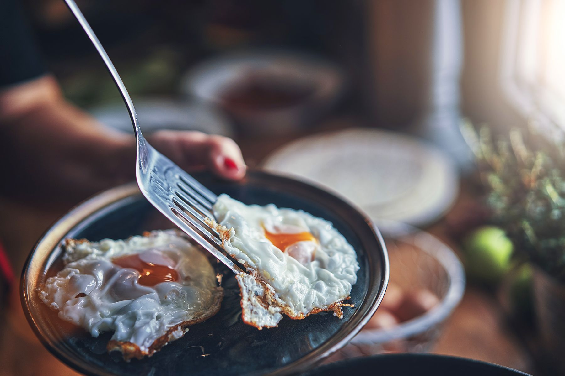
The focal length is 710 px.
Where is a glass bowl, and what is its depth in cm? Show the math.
Pixel: (413, 275)
Opposite edges: (390, 351), (436, 238)
Apparent span = sqrt((436 - 390)^2 + (351 - 238)^2) = 122 px
Actual span: about 13.0 cm
Depth = focal length * actual span / apparent span = 710 * 13.0 / 122 = 75.7 cm
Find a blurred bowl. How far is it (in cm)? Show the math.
Pixel: (266, 88)
Opposite edges: (182, 84), (339, 93)
Apparent span = sqrt((339 - 182)^2 + (93 - 84)^2) = 157 px
Actual span: about 23.5 cm
Depth = focal length * actual span / apparent span = 710 * 23.5 / 157 = 106.3 cm
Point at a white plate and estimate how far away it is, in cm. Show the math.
Pixel: (373, 172)
Opposite edges: (273, 152), (456, 191)
Apparent span = sqrt((456 - 273)^2 + (191 - 152)^2) = 187 px
Actual span: about 23.5 cm
Depth = focal length * actual span / apparent span = 710 * 23.5 / 187 = 89.2 cm
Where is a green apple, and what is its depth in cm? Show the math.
Pixel: (487, 255)
Opposite edges: (486, 283), (488, 226)
Apparent span = sqrt((488 - 486)^2 + (283 - 226)^2) = 57 px
Actual span: about 6.1 cm
Depth = focal length * actual span / apparent span = 710 * 6.1 / 57 = 76.0 cm
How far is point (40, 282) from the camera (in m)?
0.52
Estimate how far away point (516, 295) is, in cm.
71.8
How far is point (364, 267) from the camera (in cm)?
52.8
